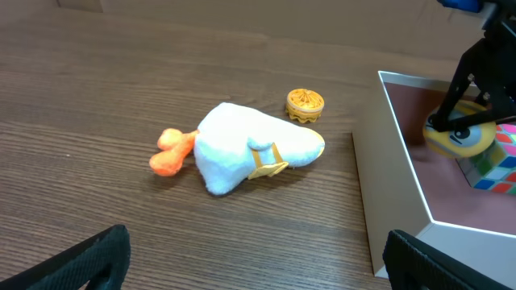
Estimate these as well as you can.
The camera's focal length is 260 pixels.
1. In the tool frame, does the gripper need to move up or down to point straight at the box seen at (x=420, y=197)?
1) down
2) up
1
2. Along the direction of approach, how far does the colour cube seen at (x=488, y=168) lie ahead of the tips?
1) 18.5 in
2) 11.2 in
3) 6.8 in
3
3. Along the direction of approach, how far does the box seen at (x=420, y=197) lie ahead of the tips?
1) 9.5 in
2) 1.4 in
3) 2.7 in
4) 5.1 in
3
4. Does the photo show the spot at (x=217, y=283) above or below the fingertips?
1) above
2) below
2
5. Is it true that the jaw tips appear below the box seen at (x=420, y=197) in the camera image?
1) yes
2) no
1
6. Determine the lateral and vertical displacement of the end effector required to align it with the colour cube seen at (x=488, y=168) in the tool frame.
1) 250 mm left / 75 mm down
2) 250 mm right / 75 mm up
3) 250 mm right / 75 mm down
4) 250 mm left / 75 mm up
3
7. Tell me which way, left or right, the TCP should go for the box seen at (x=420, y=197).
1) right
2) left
1
